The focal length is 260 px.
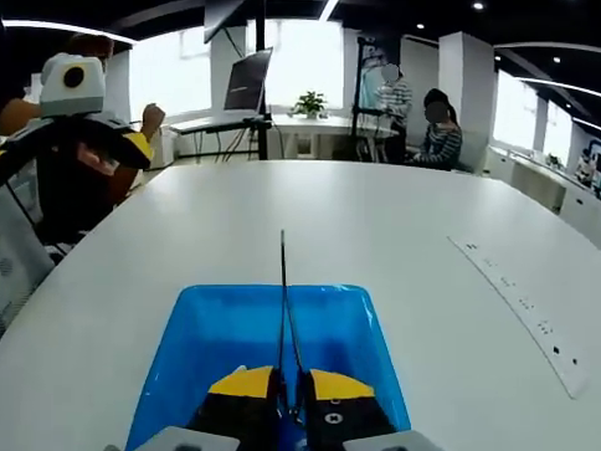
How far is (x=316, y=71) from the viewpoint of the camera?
370.2 cm

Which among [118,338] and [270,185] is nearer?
[118,338]

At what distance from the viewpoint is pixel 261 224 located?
0.363 meters

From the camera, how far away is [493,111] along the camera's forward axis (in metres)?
3.138

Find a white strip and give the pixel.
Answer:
[522,308]

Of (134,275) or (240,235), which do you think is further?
(240,235)

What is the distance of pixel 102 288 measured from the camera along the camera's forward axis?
22.1 centimetres

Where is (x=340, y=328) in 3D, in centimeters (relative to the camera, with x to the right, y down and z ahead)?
(2.8, 7.1, 17.0)

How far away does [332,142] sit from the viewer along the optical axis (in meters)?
2.753

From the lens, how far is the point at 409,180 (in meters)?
0.607

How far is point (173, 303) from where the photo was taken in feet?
0.698

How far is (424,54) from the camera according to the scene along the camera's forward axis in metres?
3.439

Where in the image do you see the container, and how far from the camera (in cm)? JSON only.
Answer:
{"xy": [206, 346], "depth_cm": 16.7}

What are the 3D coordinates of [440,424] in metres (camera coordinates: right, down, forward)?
(0.092, 0.124, 0.114)

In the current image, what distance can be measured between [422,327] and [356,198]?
0.307m

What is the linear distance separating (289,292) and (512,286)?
11.08 inches

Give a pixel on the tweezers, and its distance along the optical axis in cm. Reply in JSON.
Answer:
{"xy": [284, 308], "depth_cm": 16.5}

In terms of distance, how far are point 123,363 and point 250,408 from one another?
0.493 feet

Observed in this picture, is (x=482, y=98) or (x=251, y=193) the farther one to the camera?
(x=482, y=98)

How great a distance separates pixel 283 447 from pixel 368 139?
2292 mm
